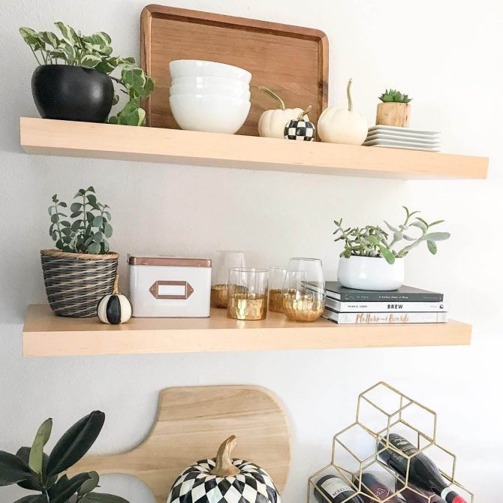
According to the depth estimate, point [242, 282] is 1.68 m from the camera.
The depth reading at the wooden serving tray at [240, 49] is 1.81 m.
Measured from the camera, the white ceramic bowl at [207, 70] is 1.60 m away.
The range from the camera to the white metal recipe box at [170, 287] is 1.66 m.
